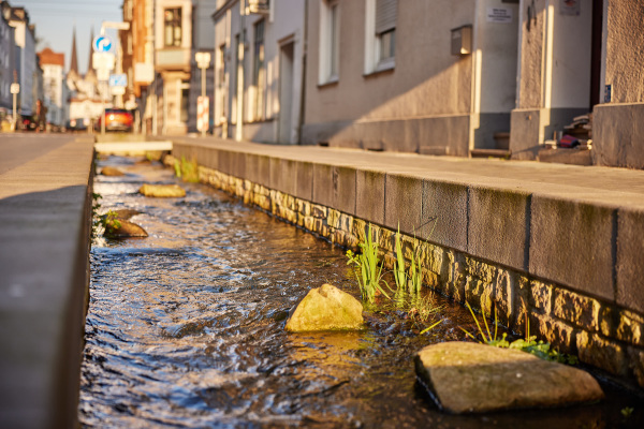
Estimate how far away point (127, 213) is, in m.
9.961
